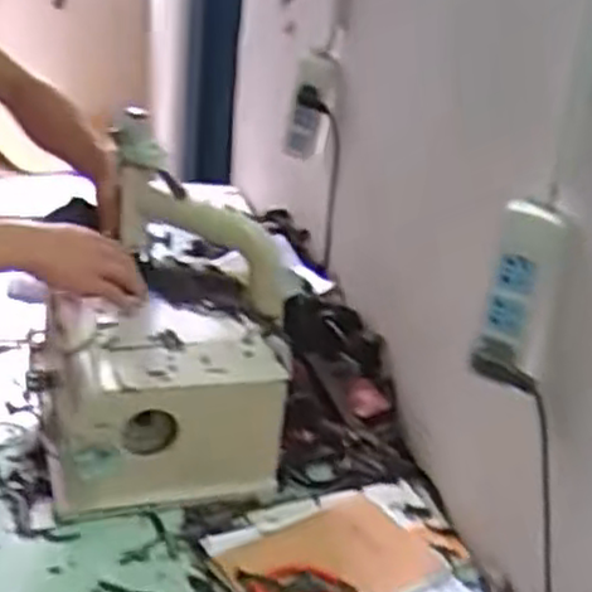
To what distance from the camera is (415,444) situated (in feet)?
3.410

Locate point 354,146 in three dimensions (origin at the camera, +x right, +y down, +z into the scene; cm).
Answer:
(10.1, -25.7, 148.6)

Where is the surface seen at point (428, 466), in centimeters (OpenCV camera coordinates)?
(15.9, 20.5, 102.7)

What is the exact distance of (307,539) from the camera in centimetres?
88.6

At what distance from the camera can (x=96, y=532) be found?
2.888ft

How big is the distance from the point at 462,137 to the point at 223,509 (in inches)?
33.26

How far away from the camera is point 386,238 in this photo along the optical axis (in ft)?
5.407

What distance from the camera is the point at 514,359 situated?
0.777 metres

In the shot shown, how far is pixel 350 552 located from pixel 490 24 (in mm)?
835

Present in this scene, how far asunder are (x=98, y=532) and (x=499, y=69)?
0.955 m

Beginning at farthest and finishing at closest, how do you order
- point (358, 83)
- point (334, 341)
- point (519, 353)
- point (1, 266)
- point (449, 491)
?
point (358, 83)
point (334, 341)
point (449, 491)
point (1, 266)
point (519, 353)

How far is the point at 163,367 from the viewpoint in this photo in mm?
920

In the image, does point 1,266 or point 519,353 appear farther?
point 1,266

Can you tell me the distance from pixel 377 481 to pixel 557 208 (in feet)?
1.398

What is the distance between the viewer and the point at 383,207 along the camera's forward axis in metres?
1.597

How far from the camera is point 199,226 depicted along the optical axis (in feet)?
3.501

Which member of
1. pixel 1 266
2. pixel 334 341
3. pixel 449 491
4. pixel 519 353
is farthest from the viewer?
pixel 334 341

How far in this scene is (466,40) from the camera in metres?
1.329

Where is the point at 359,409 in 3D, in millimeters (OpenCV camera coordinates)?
(82, 146, 1102)

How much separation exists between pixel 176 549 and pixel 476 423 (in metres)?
0.378

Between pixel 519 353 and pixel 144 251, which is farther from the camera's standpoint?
pixel 144 251

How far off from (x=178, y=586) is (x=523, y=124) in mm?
1011
